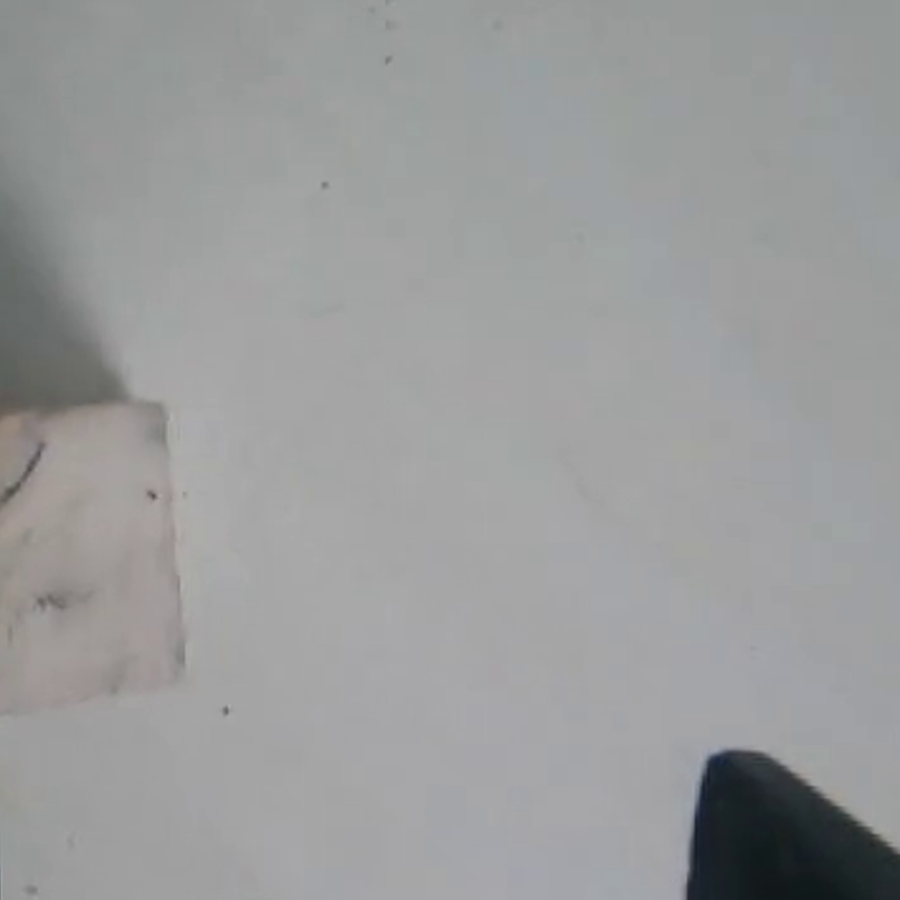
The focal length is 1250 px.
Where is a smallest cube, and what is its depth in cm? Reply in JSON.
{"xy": [24, 561], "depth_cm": 16.9}
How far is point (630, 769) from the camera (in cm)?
23.7
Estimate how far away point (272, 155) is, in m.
0.21
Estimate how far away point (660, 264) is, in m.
0.23
